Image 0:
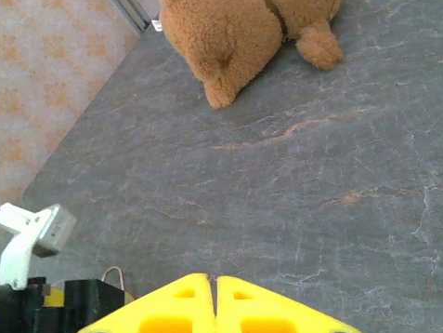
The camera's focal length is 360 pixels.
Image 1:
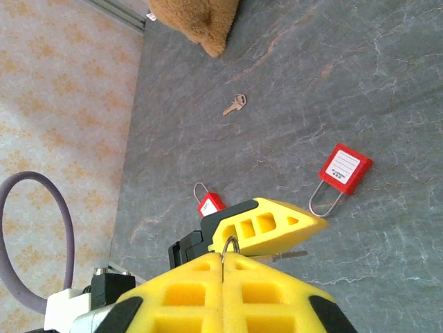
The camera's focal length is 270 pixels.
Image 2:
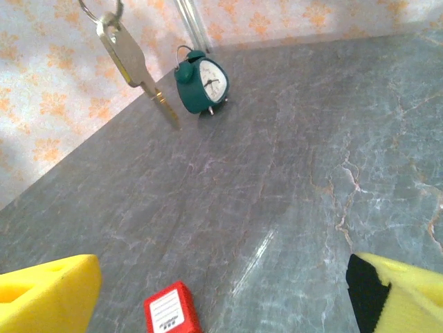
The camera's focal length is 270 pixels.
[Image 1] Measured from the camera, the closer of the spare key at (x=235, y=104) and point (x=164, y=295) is point (x=164, y=295).
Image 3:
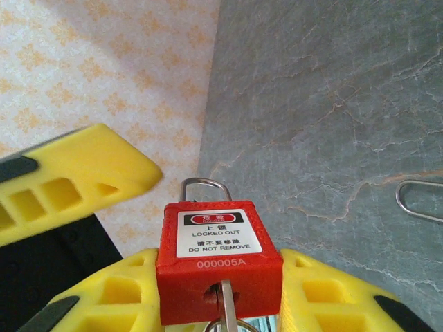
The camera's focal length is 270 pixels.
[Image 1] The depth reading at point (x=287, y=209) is 15 centimeters.
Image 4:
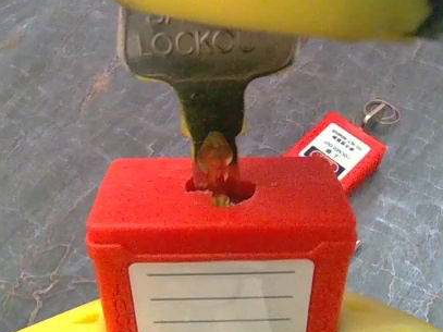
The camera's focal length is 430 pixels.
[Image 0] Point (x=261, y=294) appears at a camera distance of 8 centimeters.
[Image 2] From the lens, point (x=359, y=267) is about 9 centimeters away.
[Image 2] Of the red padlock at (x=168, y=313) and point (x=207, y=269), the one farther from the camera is point (x=207, y=269).
